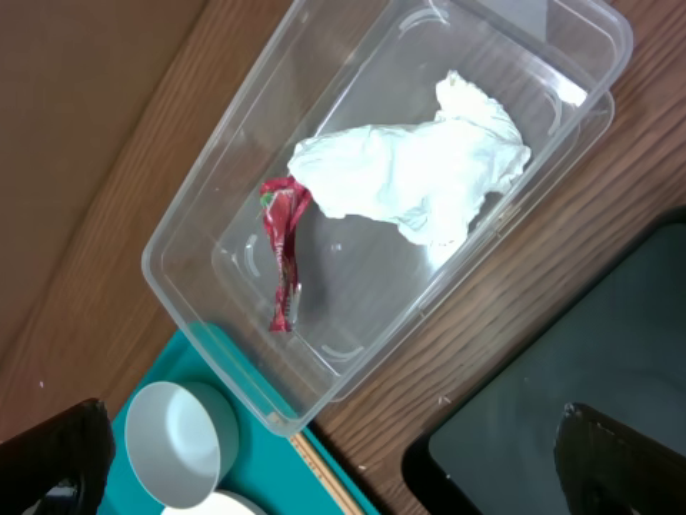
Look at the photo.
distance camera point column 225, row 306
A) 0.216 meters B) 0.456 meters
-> B
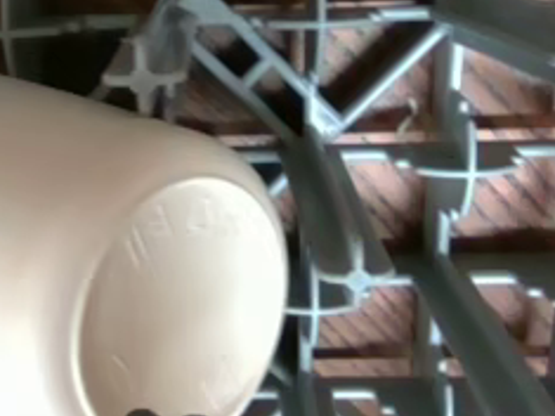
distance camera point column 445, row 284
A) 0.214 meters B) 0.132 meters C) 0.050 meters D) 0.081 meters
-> A
